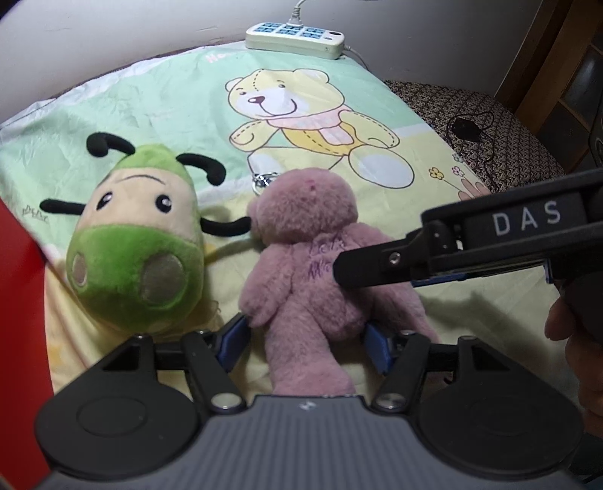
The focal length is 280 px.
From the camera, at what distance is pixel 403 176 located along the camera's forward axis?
255mm

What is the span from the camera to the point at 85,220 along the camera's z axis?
0.345ft

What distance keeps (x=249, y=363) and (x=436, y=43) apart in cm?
91.9

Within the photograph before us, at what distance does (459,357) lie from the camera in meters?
0.079

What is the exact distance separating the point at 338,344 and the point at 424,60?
0.864m

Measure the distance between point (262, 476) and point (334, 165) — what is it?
24.4 centimetres

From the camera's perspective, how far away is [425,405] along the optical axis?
0.054 metres

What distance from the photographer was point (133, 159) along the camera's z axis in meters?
0.135

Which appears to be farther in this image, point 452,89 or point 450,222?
point 452,89

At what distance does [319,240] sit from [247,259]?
58mm

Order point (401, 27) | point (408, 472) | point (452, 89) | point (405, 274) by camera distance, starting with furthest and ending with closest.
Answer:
point (452, 89) → point (401, 27) → point (405, 274) → point (408, 472)

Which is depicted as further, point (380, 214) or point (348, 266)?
point (380, 214)

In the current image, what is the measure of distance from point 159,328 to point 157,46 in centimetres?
52.4

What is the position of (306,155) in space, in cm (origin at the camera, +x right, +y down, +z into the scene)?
(-0.5, -8.7, 24.8)

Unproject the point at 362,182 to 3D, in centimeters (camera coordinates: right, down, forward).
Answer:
(4.5, -6.1, 24.1)

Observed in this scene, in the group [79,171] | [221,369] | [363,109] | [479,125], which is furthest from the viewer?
[479,125]

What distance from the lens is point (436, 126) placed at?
0.575 metres

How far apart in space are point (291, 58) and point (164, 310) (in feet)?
1.355

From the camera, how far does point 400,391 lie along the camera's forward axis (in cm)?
6.3

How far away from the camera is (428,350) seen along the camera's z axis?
0.092 meters

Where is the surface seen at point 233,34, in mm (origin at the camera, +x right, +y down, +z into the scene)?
(-153, -427, 414)

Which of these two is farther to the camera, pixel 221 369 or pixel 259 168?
pixel 259 168

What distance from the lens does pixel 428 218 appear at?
0.083m
